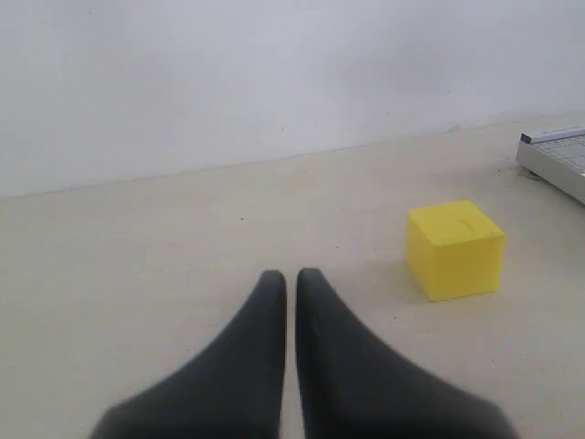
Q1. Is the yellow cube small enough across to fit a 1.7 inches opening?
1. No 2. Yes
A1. 1

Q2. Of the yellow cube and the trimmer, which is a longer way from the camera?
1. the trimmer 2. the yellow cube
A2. 1

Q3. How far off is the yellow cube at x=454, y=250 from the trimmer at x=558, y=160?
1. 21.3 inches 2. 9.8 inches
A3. 2

